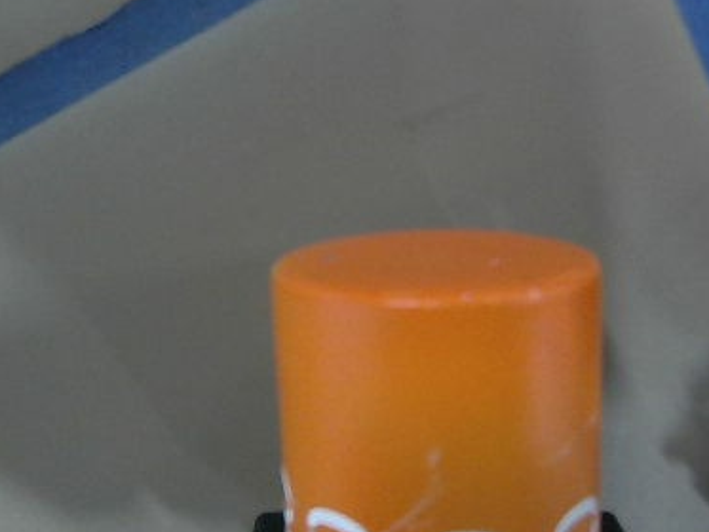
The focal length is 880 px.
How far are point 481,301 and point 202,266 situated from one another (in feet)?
0.252

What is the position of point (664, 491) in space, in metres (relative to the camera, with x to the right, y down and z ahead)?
(0.067, 0.049, 0.191)

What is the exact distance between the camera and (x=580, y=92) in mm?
171

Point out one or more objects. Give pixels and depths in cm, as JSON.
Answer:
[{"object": "orange cylinder", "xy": [438, 436], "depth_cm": 10.8}]

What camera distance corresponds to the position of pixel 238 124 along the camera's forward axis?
16.4cm

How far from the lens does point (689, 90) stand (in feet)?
0.570

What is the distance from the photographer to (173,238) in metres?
0.167

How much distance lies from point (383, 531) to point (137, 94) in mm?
93

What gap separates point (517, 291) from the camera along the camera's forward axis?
10.9 cm

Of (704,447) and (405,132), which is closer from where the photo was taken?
(405,132)

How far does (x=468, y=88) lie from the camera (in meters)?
0.168

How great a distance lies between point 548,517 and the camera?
0.369ft

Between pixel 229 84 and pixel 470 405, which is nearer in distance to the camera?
pixel 470 405

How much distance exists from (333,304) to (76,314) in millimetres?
76

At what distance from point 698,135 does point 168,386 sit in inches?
4.60

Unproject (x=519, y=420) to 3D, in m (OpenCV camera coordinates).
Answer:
(0.020, 0.019, 0.109)

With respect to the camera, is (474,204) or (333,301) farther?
(474,204)

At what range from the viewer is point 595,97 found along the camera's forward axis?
0.171m
